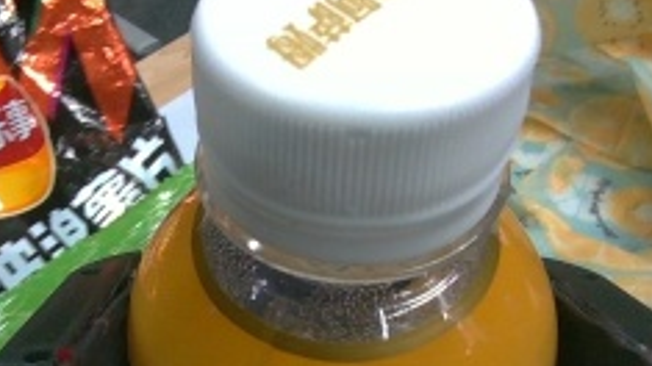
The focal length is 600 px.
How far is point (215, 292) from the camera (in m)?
0.07
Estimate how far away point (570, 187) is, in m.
0.37
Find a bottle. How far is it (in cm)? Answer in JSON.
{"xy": [342, 320], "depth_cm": 6.8}
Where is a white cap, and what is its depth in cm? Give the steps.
Position in the image: (367, 42)
Edge pixels: (198, 105), (525, 105)
Span in the image = 525 - 198 = 327 px
Physical span ≈ 3.0 cm
Distance = focal length × physical span / span in the image = 600 × 3.0 / 327 = 5.5 cm
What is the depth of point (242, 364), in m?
0.07
